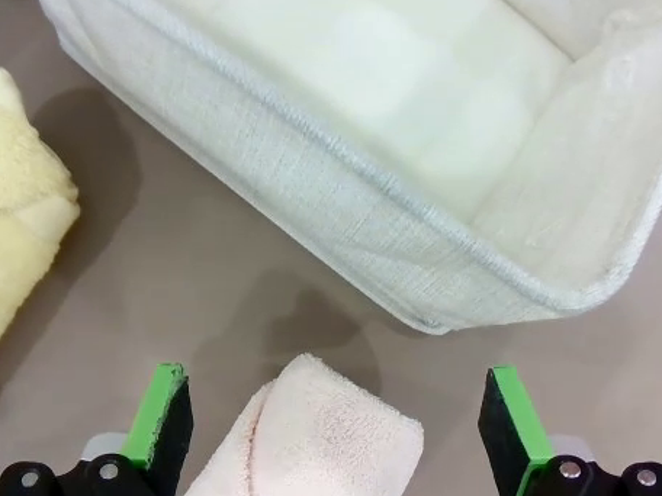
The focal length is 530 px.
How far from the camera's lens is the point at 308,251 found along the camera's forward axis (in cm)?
26.4

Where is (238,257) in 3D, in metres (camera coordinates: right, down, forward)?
(-0.046, 0.005, 0.259)

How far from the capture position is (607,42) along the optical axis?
269 millimetres

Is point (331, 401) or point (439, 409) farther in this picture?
point (439, 409)

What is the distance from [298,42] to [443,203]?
120mm

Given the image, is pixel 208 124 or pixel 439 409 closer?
pixel 208 124

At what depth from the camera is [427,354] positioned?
0.27 meters

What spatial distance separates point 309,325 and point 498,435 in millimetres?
153

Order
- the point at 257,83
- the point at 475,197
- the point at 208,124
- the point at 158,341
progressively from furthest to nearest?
the point at 475,197
the point at 158,341
the point at 208,124
the point at 257,83

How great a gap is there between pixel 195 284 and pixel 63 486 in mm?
169

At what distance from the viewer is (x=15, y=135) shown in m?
0.18

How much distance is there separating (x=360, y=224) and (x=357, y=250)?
0.081ft

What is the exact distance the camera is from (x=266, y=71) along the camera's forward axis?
0.888 feet

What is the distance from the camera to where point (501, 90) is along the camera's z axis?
29.1cm

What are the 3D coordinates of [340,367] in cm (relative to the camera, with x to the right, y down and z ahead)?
(0.4, 6.1, 26.2)

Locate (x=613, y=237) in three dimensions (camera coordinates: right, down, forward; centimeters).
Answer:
(9.7, -0.3, 16.3)

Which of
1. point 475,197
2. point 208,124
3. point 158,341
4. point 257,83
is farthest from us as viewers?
point 475,197

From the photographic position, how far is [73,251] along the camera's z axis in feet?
0.81

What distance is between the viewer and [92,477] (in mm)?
88

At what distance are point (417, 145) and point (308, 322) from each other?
11.1 cm

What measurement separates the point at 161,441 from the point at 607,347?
275 millimetres

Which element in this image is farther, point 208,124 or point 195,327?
point 195,327

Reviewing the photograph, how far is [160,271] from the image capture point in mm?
252
